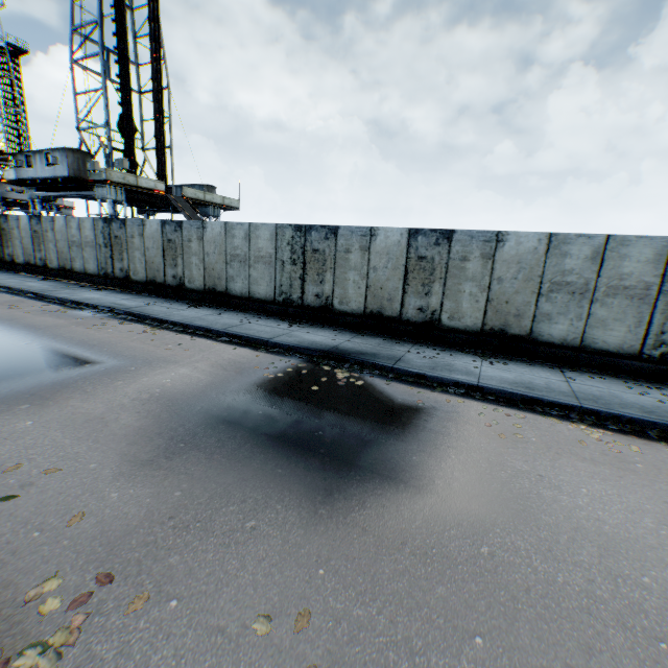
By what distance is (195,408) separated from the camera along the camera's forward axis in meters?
5.76

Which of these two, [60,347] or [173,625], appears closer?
[173,625]

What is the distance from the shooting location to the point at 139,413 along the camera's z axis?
17.9 feet

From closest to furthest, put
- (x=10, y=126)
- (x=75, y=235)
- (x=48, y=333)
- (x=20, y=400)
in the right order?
(x=20, y=400), (x=48, y=333), (x=75, y=235), (x=10, y=126)

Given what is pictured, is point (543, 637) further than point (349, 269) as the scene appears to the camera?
No

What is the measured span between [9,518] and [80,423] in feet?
6.30

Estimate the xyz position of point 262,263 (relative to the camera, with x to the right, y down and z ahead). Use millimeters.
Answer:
(-2729, -2689, 12750)

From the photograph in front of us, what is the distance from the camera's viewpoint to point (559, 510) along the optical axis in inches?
155

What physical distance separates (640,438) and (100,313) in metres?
15.5

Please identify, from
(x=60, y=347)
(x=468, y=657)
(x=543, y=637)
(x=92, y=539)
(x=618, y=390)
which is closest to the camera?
(x=468, y=657)

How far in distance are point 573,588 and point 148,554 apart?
3844 mm

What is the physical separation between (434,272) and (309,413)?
6.36 meters

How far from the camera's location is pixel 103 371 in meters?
7.09

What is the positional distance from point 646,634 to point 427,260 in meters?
8.76

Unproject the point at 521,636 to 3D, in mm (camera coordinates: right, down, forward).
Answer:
(1448, 2336, 2582)

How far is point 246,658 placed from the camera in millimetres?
2324

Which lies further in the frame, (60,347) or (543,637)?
(60,347)

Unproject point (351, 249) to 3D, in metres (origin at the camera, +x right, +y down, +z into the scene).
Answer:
(0.57, -2.79, 11.09)

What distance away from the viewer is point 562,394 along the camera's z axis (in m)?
7.03

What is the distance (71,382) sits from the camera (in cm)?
643

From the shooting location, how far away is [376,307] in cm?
1109

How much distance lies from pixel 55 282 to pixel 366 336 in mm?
17603

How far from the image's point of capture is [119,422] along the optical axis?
5.17m
